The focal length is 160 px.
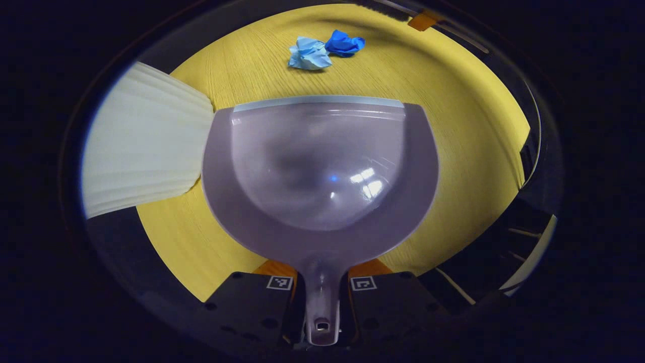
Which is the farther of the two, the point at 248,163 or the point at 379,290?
the point at 248,163

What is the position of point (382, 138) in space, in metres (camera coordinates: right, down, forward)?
(0.062, -0.054, 0.151)

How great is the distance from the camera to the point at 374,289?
63mm

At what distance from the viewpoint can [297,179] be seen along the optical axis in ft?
0.522

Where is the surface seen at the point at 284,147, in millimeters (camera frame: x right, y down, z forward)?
(-37, -42, 154)

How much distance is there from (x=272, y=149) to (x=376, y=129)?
4.26 inches

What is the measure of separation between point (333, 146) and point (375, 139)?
44 mm

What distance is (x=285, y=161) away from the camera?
0.157 meters

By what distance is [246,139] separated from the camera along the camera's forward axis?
0.148 m

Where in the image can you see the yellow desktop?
[453, 126]

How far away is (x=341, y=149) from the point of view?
155 mm

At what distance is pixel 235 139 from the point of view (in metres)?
0.145

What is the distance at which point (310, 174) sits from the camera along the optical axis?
15.9 centimetres

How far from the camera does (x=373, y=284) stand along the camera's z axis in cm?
6.8

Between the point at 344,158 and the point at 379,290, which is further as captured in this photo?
the point at 344,158

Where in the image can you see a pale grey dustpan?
(318, 166)

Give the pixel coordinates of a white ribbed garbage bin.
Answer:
(143, 141)

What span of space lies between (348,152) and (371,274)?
0.124 metres

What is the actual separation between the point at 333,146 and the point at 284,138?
0.050 meters
